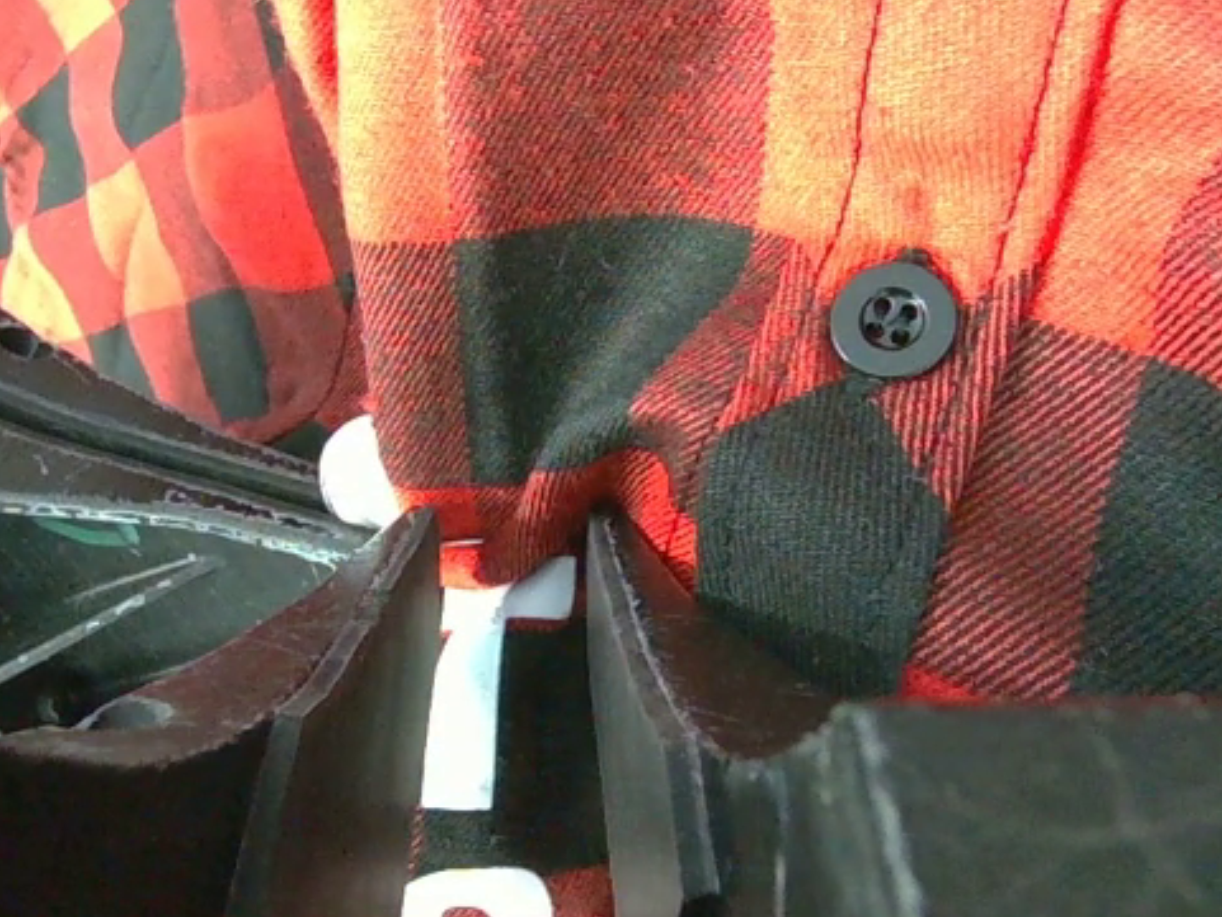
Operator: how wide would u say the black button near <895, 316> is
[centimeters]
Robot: Around 1.2 cm across.
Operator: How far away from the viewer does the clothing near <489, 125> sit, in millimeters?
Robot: It's 122 mm away.
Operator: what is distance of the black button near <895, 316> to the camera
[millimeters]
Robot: 105 mm, roughly.
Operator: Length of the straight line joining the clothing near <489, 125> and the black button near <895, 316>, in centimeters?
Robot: Best guess: 5.3 cm.
